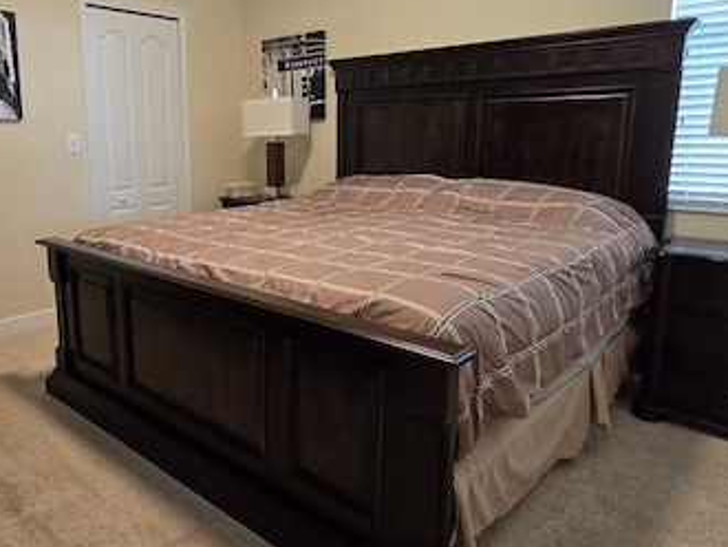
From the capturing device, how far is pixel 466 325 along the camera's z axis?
4.81ft

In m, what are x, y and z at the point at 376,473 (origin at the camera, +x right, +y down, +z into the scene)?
(0.02, 0.50, 1.51)

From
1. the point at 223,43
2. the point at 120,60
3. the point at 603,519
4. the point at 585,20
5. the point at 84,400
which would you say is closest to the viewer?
the point at 603,519

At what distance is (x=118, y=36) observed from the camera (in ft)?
11.9

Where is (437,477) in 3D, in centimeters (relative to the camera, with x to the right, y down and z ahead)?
(15, 46, 138)

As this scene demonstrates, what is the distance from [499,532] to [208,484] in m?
0.91

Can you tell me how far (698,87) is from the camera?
2895mm

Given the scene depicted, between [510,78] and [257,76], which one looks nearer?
[510,78]

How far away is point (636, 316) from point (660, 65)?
45.9 inches

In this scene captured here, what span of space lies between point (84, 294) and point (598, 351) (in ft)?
6.75

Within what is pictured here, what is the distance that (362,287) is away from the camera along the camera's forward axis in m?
1.58

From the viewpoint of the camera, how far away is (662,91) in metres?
2.90

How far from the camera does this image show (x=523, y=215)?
2.85 m

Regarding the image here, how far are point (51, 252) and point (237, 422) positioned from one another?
123cm

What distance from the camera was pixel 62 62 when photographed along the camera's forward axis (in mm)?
3331

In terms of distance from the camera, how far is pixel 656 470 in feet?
7.50

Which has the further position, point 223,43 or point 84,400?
point 223,43

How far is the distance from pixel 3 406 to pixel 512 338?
2.19 metres

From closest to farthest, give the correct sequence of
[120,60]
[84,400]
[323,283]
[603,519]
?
[323,283], [603,519], [84,400], [120,60]

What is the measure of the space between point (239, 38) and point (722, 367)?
379 centimetres

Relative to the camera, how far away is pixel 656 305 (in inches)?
103

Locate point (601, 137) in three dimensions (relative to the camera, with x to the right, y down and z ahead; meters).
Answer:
(1.14, -0.68, 3.06)

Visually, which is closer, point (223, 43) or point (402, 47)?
point (402, 47)
